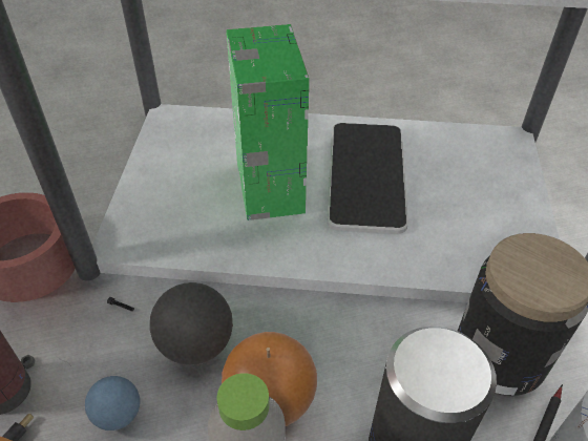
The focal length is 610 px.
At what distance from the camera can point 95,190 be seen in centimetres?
64.6

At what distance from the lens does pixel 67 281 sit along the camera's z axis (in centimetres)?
56.1

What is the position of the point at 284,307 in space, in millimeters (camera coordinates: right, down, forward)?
(-9, 78, 543)

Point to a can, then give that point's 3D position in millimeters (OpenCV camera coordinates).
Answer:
[431,403], at (79, 106, 347)

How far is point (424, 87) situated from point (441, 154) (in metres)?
0.149

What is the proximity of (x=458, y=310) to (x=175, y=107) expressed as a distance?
0.399m

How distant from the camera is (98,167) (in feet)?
2.203

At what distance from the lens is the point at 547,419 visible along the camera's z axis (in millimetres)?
462

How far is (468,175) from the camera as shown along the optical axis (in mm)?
643

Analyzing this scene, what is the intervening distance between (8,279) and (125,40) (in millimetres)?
448

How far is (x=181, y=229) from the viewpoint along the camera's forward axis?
1.926ft

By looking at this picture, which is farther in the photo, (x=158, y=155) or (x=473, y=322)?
(x=158, y=155)

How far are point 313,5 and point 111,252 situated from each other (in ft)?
1.767

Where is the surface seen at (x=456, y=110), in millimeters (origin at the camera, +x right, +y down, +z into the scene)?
(196, -133, 747)

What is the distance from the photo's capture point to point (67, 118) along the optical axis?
0.732 meters

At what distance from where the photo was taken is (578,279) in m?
0.417
